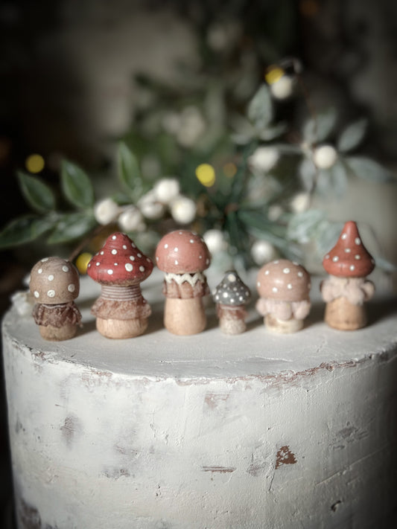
For my depth test, please say which of the green leaf located at (129, 171) and the red mushroom cap with white dot located at (119, 263) is the farther object. Reply in plain English. Answer: Of the green leaf located at (129, 171) and the red mushroom cap with white dot located at (119, 263), the camera is farther from the green leaf.
what's the real distance the green leaf located at (129, 171) to the red mushroom cap with white dot located at (119, 263)
A rough figure will do. Reply in plain English. Answer: The distance separating the green leaf located at (129, 171) and the red mushroom cap with white dot located at (119, 263) is roughly 0.10 m.
Where along the depth axis is the wooden mushroom figurine located at (347, 280), counting from the camera? A rough figure will do. Reply in plain English. Answer: The distance from the camera to the wooden mushroom figurine located at (347, 280) is 0.46 m.
Could you estimate how far the mushroom stem located at (121, 327) is from the camera? A rough figure will do. Reply in plain English. Answer: The z-distance from the camera to the mushroom stem located at (121, 327) is 0.45 m.
Estimate the distance between the camera and the small grey mushroom located at (232, 303). A rough figure will do. Reply in plain English. Answer: The camera's distance to the small grey mushroom located at (232, 303) comes out to 0.45 m.
Depth-wise, which is further back, the point at (51, 380) or the point at (153, 207)? Reply in plain English. Answer: Looking at the point at (51, 380) and the point at (153, 207), the one further back is the point at (153, 207).
Please report the distance between the lens and the point at (132, 384). A rough figure will do. Reply in plain English. Answer: The camera's distance to the point at (132, 384) comes out to 0.41 m.
